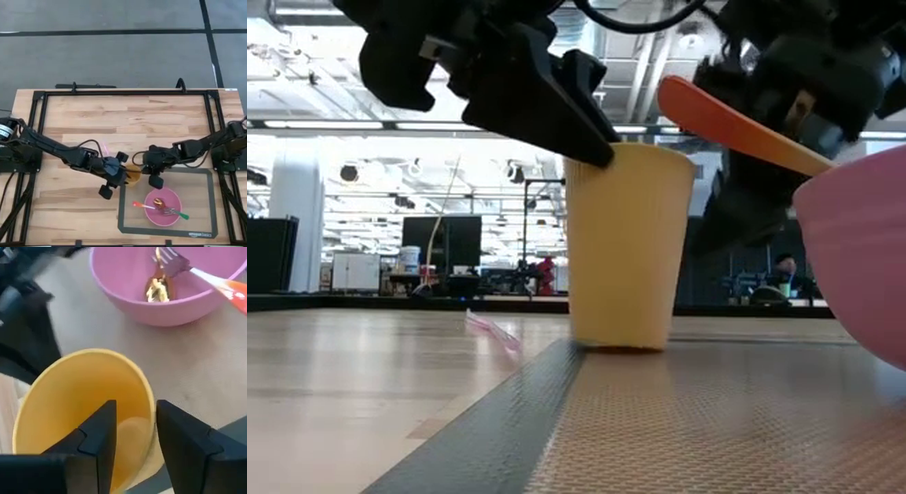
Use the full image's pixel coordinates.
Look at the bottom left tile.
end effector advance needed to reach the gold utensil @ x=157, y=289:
16.6 centimeters
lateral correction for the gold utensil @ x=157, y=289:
right
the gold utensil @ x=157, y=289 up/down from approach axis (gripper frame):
5.8 centimeters up
